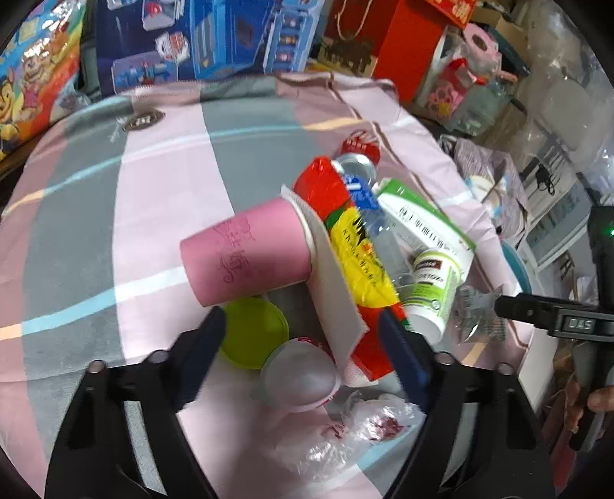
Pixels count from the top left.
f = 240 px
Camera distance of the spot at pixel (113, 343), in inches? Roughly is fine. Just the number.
5
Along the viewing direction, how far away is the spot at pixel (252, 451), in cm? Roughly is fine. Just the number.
12
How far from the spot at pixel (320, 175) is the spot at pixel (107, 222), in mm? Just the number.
227
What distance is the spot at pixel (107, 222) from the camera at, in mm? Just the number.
186
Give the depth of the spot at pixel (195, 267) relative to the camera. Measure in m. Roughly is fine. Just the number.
0.14
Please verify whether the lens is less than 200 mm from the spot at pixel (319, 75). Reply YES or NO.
NO.
